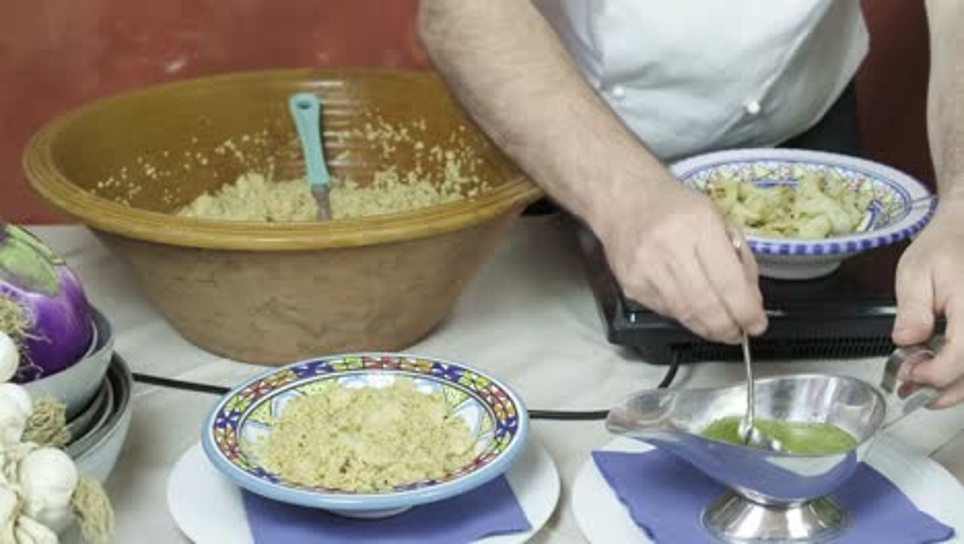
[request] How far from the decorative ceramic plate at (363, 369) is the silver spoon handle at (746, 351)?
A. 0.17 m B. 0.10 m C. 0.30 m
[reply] C
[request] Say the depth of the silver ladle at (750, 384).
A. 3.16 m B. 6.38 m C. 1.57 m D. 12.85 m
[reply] C
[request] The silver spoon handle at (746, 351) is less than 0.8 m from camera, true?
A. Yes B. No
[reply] B
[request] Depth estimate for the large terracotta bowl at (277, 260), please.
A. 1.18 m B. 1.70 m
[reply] B
